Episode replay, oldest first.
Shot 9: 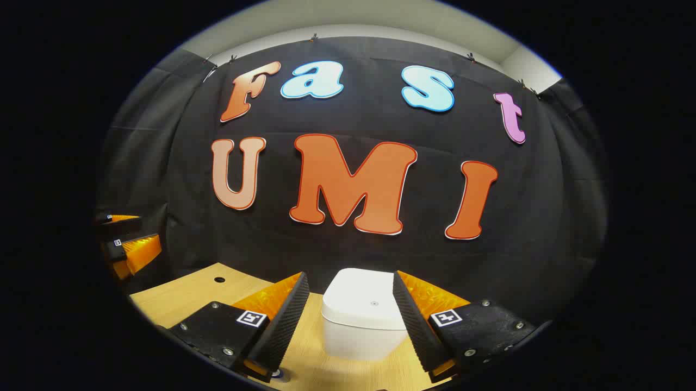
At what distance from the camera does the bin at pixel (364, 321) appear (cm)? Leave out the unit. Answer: 22.3
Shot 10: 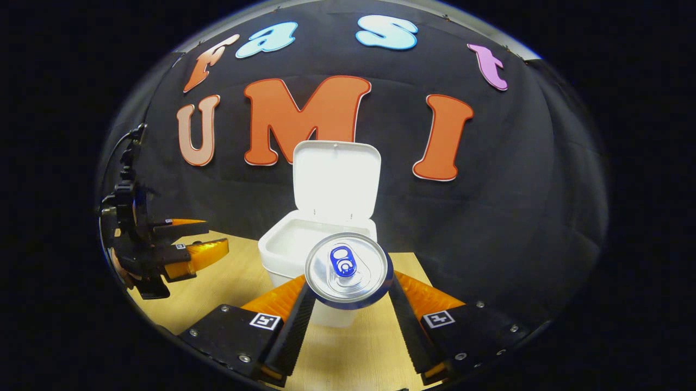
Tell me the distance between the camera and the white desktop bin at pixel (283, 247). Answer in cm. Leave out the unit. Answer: 34.3
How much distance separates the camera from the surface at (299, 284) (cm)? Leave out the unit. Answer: 12.1
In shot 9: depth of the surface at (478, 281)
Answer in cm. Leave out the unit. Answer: 46.3
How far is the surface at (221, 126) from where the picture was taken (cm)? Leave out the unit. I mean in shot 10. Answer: 40.4
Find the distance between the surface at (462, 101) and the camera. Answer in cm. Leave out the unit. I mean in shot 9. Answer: 40.9
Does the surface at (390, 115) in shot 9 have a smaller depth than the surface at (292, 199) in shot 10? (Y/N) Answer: Y
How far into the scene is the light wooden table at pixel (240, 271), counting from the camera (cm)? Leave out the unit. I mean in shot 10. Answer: 48.8
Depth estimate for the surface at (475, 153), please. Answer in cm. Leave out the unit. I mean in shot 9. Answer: 42.3
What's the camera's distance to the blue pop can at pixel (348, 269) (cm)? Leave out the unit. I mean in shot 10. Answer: 11.3
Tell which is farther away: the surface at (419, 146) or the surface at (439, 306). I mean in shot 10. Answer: surface at (419, 146)
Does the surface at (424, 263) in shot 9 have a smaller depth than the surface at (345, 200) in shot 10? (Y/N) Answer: N
